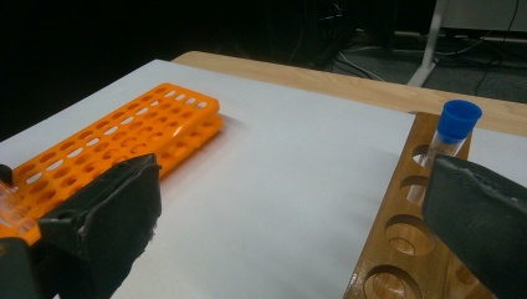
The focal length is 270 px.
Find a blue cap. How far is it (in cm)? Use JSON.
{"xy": [461, 112], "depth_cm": 13.2}
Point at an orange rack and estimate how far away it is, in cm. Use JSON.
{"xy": [163, 125], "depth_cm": 31.5}
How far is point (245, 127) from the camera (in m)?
0.36
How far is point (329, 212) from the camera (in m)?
0.25
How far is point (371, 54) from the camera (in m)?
1.80
